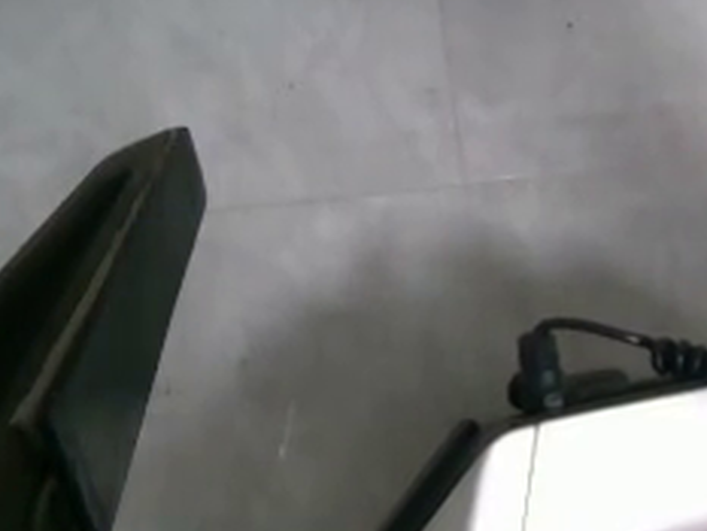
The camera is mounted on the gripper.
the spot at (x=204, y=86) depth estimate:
32.4 inches
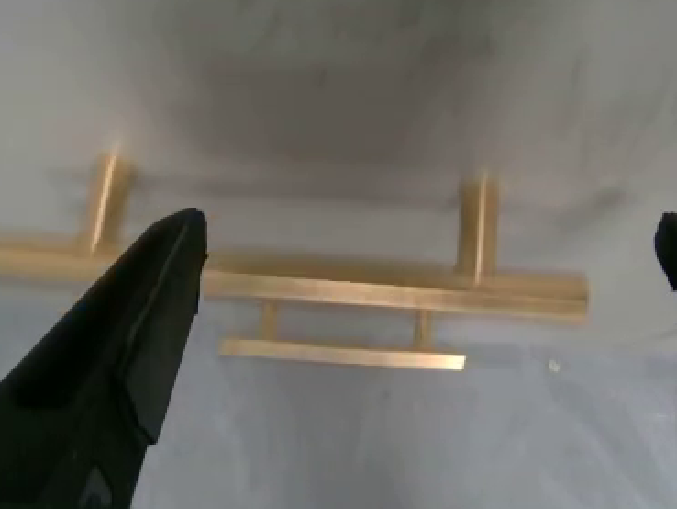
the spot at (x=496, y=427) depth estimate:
22.2 inches
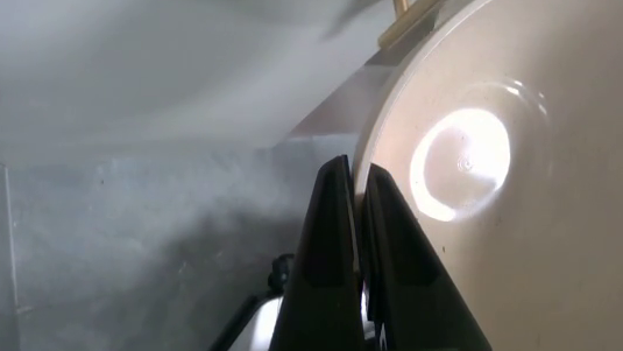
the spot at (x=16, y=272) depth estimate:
25.2 inches
